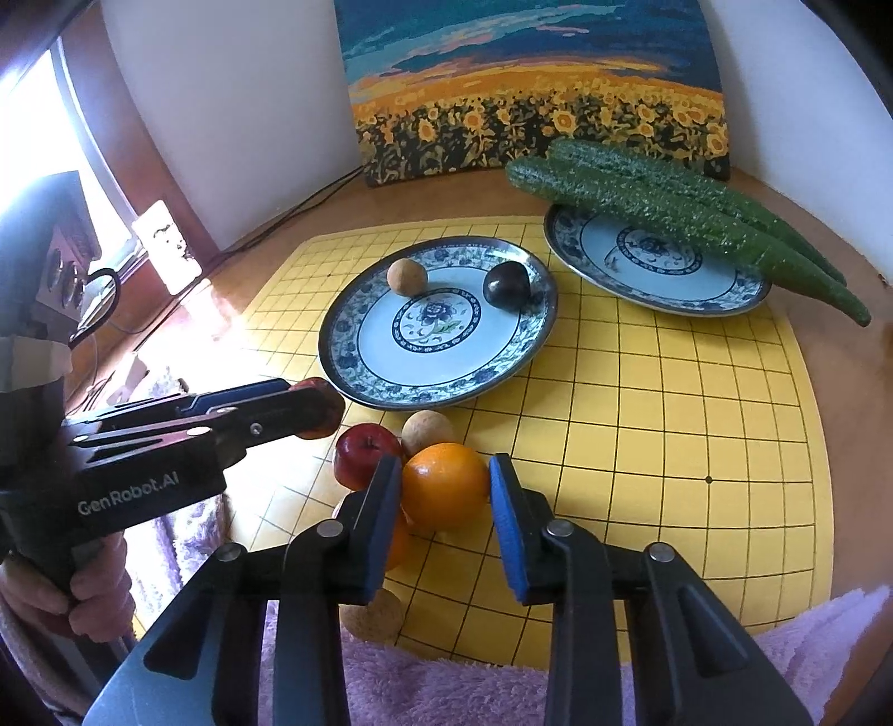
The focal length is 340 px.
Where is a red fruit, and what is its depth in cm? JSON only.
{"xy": [361, 447], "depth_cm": 13.8}
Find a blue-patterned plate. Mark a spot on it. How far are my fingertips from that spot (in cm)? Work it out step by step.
Where the fingertips would meet: pixel (451, 469), depth ≈ 12.9 cm
Blue-patterned plate: pixel (435, 349), depth ≈ 19.4 cm
Ahead = object depth − fingertip depth = 19.4 − 12.9 = 6.5 cm
Right of the fingertips ≈ -0.8 cm
Down from the fingertips ≈ -5.1 cm
Total distance = √(ahead² + right² + down²) = √(6.5² + (-0.8)² + (-5.1)²) = 8.3 cm
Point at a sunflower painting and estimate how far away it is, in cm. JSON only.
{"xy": [457, 84], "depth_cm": 30.9}
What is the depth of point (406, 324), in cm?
21.4
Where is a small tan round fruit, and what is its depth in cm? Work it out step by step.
Pixel: (426, 429)
Opposite edges: (401, 438), (451, 422)
Apparent size = √((451 − 401)² + (438 − 422)²) = 52 px
True size ≈ 2.3 cm
Depth = focal length × true size ÷ apparent size = 340 × 2.3 ÷ 52 = 15.0 cm
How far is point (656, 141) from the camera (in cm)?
27.8
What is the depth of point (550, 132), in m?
0.318
